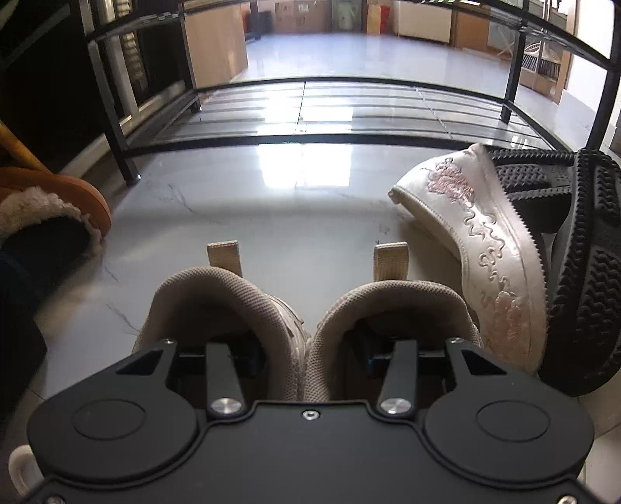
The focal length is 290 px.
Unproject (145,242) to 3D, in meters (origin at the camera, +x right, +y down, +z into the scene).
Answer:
(-0.201, -0.019, 0.310)

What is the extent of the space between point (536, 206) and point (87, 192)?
19.88 inches

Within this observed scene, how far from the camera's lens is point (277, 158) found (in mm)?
409

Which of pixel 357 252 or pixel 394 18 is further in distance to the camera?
pixel 394 18

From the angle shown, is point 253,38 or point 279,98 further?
point 253,38

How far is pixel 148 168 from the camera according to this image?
428 mm

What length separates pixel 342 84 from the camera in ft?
1.933

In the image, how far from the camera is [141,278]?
275 mm

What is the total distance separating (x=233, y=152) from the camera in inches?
16.94

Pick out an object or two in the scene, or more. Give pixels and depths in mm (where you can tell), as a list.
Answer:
- black metal shoe rack (310, 139): 355 mm
- black ridged-sole shoe (586, 248)

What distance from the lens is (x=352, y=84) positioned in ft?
1.923

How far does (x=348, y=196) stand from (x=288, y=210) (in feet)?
0.243

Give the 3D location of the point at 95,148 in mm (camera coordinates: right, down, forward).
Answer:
(-373, -188, 371)

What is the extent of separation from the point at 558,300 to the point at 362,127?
1.337 feet

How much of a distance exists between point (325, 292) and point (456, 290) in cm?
12.3

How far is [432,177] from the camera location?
0.822ft

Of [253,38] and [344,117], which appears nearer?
[344,117]

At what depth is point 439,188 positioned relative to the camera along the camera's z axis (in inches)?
9.40
